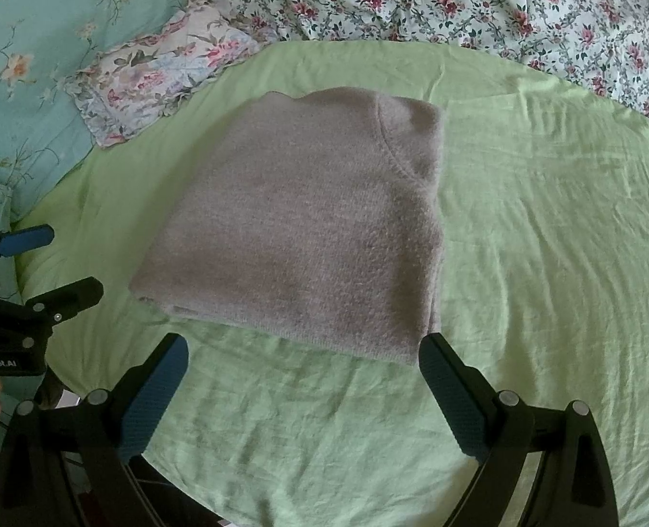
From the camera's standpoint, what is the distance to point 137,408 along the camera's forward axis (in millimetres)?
65

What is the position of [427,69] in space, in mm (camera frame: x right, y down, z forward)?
(182, -323, 395)

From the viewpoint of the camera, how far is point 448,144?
30.8 cm

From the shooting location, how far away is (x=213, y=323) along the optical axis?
0.23 m

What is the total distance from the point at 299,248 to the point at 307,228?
1.6cm

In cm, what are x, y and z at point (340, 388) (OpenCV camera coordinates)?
(1.2, 8.7, 19.3)

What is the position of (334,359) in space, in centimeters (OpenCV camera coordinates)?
(0.8, 7.0, 20.5)

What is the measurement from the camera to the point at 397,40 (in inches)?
18.60

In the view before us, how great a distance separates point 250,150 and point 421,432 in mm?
264

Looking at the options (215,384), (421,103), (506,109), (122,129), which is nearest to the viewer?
(215,384)

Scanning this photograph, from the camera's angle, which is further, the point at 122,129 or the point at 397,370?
the point at 122,129

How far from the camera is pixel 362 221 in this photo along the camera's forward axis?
20.4 cm

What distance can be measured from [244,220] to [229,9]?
69.9 cm

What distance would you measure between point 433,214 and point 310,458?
0.19 m

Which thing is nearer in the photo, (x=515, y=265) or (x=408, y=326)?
(x=408, y=326)

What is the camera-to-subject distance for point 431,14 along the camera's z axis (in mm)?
391

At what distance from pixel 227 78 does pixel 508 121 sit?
530mm

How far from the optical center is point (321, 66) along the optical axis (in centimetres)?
44.5

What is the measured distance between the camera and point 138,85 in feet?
1.39

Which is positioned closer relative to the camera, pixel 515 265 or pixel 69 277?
pixel 515 265

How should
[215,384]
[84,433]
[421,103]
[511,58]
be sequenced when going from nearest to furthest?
[84,433] → [215,384] → [421,103] → [511,58]

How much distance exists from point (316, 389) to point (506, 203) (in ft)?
0.82

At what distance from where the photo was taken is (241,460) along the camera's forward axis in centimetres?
17.0
